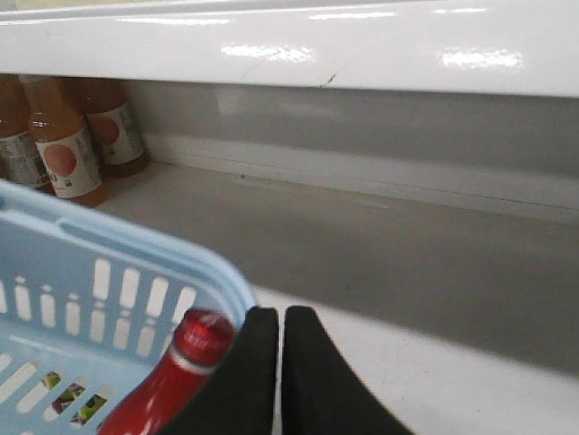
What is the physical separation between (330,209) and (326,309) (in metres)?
0.17

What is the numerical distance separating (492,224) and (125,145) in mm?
507

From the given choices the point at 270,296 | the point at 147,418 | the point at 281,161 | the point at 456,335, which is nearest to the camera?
the point at 147,418

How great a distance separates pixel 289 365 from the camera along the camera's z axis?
0.10 m

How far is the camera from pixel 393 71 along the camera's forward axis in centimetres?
19.1

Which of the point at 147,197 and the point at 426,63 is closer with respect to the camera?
the point at 426,63

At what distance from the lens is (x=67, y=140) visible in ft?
2.29

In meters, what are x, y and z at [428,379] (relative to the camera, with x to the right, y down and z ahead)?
(0.103, 0.120, 0.420)

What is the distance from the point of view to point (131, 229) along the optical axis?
0.25 metres

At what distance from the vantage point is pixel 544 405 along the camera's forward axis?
0.39 meters

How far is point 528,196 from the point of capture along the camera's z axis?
557mm

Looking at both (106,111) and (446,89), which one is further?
(106,111)

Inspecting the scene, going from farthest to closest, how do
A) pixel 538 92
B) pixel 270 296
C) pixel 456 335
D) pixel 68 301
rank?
pixel 270 296, pixel 456 335, pixel 68 301, pixel 538 92

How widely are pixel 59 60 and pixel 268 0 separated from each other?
138 millimetres

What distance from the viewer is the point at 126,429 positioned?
0.818ft

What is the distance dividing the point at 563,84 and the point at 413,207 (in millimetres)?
469

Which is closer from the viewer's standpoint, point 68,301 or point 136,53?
point 136,53

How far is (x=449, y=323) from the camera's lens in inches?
18.37

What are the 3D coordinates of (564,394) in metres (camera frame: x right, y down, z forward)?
(0.189, 0.122, 0.390)

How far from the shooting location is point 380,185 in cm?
64.5

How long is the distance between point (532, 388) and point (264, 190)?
40.9 cm

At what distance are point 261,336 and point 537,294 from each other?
43.9 cm

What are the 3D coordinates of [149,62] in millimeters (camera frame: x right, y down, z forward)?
(-65, -72, 257)
